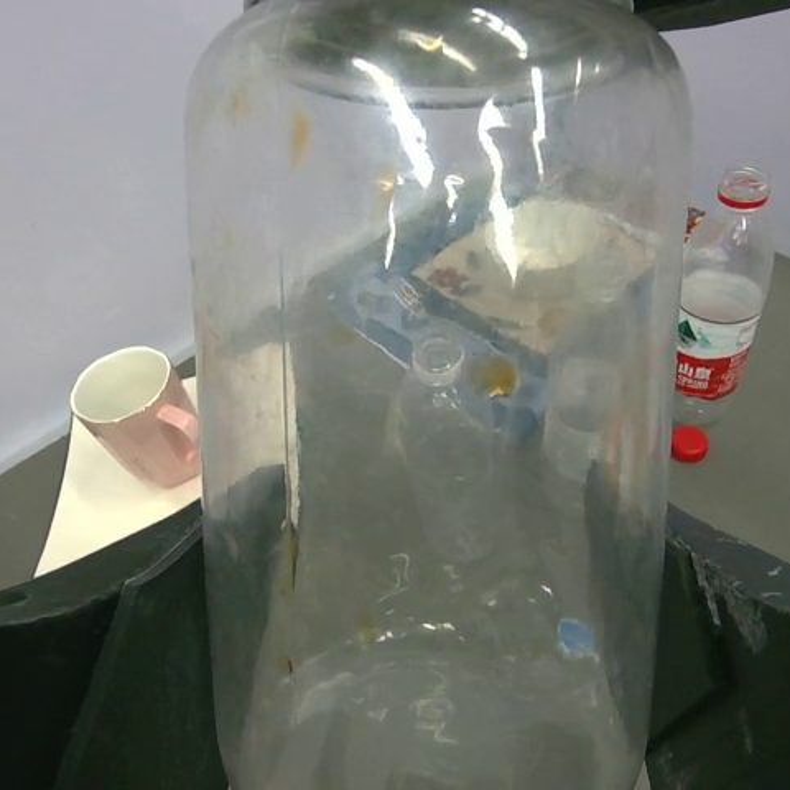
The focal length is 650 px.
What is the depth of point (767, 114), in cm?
67.6
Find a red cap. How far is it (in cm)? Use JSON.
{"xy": [688, 436], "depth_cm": 54.0}
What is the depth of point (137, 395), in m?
0.553
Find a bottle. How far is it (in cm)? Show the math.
Pixel: (728, 262)
Endpoints: (682, 292), (764, 299)
Size in the image = √((764 − 682)² + (299 − 292)²) = 82 px
Physical size ≈ 5.6 cm
Distance = focal length × physical size ÷ size in the image = 650 × 5.6 ÷ 82 = 44.4 cm
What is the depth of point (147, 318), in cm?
69.7
